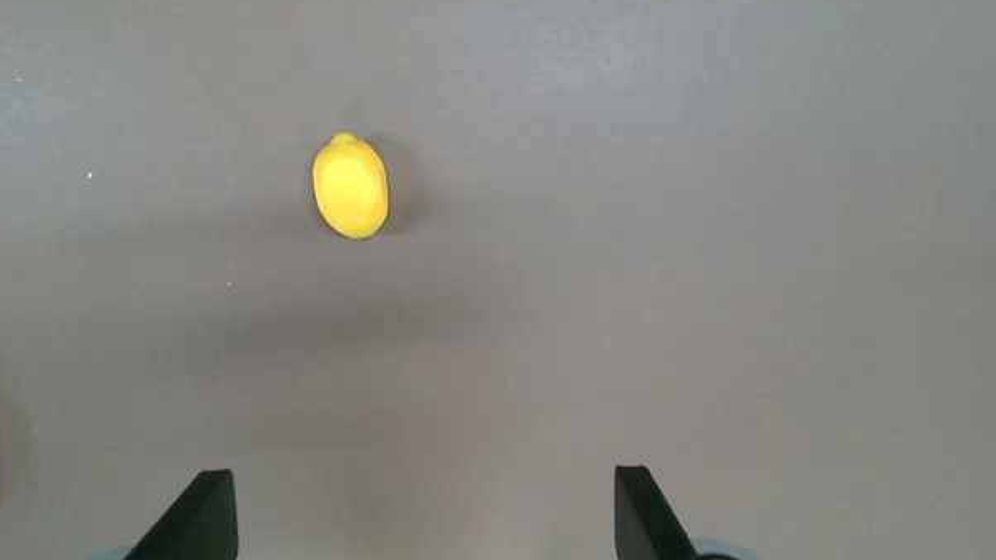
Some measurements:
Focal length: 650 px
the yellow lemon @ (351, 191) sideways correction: Left: 8.2 cm.
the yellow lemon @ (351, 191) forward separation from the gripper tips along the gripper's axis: 38.0 cm.
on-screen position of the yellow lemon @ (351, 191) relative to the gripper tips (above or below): Above.
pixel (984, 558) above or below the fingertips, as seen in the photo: Below.
